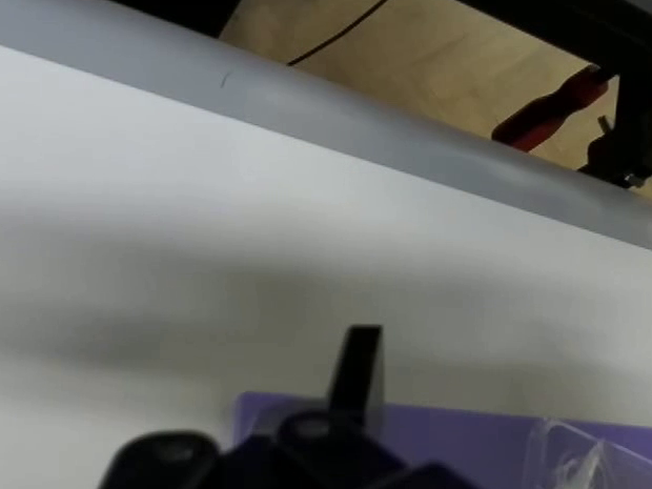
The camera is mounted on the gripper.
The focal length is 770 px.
(1) If I'm looking through this camera, how far away is point (525, 300)? Reply in plain English.
Solution: The distance from the camera to point (525, 300) comes out to 283 mm.
(2) what depth is point (222, 180) at
Reply in plain English.
Solution: The estimated depth of point (222, 180) from the camera is 243 mm.
(3) Distance from camera to point (216, 84): does it exceed 500 mm?
Solution: Nope.
